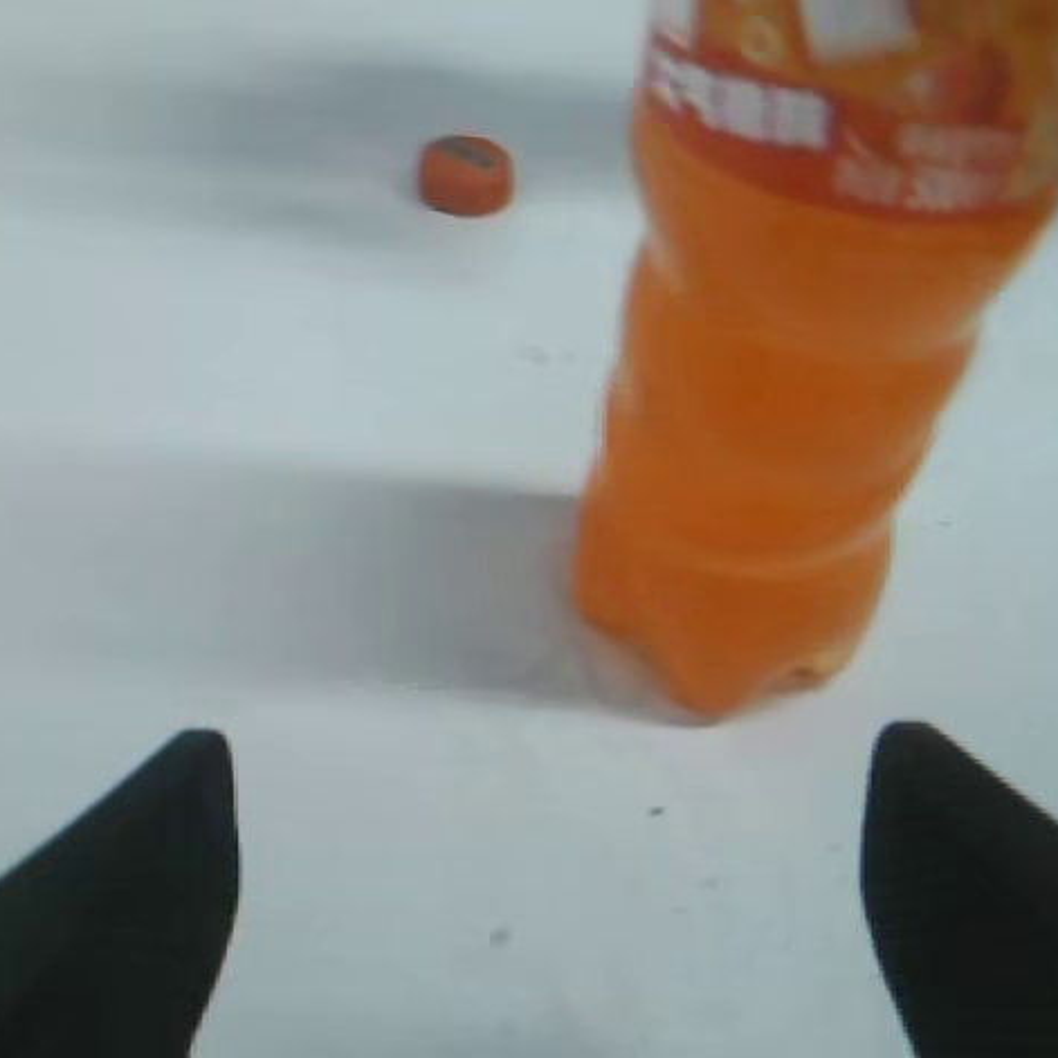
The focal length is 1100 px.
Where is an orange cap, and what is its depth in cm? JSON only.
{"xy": [468, 171], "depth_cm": 33.3}
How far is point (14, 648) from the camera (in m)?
0.214
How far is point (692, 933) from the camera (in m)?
0.183
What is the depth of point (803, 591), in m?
0.195
